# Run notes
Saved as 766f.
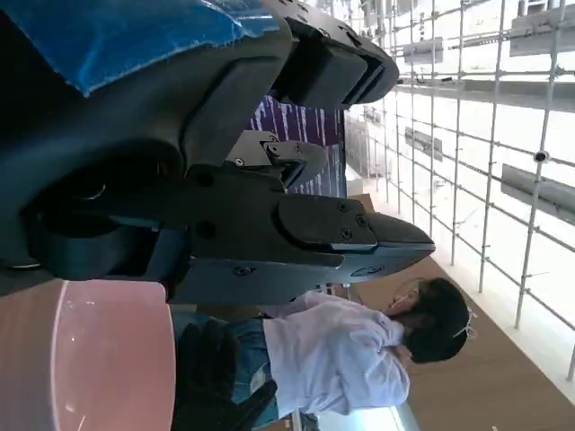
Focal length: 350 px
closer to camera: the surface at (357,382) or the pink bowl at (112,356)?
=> pink bowl at (112,356)
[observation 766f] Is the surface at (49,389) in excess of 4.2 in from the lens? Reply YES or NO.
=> YES
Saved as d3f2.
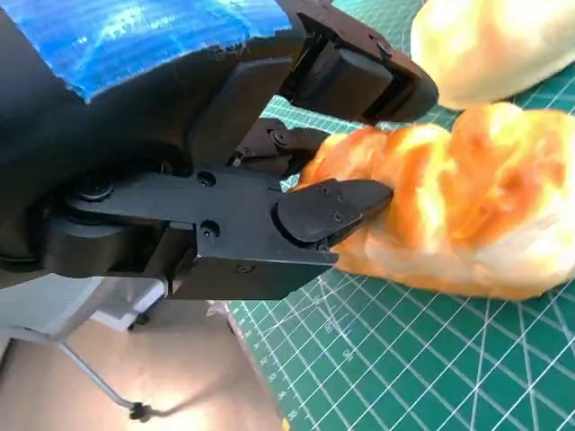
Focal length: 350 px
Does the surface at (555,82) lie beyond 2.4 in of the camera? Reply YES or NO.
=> YES
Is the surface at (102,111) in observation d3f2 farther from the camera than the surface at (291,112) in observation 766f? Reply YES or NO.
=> NO
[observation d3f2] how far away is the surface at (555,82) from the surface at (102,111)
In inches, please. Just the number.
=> 6
